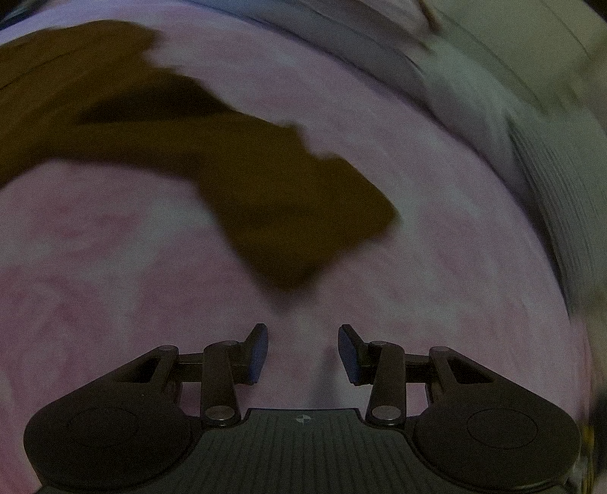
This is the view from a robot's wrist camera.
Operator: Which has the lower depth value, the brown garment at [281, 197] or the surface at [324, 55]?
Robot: brown garment at [281, 197]
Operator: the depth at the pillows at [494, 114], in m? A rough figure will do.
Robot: 0.43
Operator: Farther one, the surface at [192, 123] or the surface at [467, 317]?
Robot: surface at [467, 317]
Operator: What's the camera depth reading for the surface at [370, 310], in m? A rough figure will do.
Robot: 0.21
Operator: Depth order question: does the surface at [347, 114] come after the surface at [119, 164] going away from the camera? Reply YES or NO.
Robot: YES
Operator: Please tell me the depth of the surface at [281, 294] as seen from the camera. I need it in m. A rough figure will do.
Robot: 0.18
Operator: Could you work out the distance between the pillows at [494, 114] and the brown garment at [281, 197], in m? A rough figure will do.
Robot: 0.53
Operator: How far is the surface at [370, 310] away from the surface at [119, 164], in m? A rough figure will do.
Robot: 0.22
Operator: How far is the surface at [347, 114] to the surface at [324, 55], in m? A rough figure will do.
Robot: 0.23
